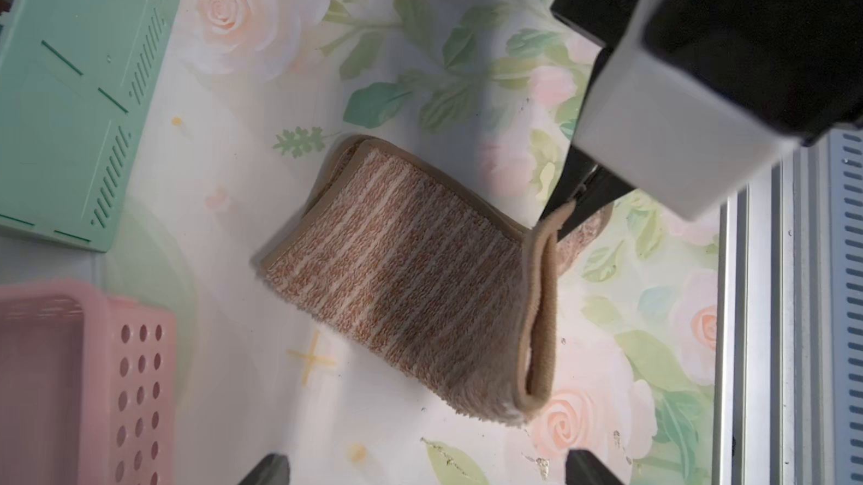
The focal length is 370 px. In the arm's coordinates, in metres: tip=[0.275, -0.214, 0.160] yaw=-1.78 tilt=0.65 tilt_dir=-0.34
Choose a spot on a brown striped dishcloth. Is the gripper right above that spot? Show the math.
Brown striped dishcloth: pixel (404, 262)
Where the gripper would land: (409, 365)
Offset right in the image ≈ -0.003 m
Offset up in the image ≈ 0.063 m
Image right, in the arm's axes = (cos(yaw), sin(yaw)) = (cos(-1.78), sin(-1.78)) = (-0.208, -0.978)
Image up, in the arm's axes = (-sin(yaw), cos(yaw)) = (0.978, -0.208)
Move = offset right × image right + offset up × image up = -0.003 × (-0.208, -0.978) + 0.063 × (0.978, -0.208) = (0.062, -0.010) m
Goal = tip + move = (0.275, -0.214) + (0.062, -0.010) = (0.337, -0.224) m
Length of the move = √(0.062² + (-0.010)²) = 0.063 m
Lined up (within 0.02 m)? 0.063 ≥ 0.02, so no
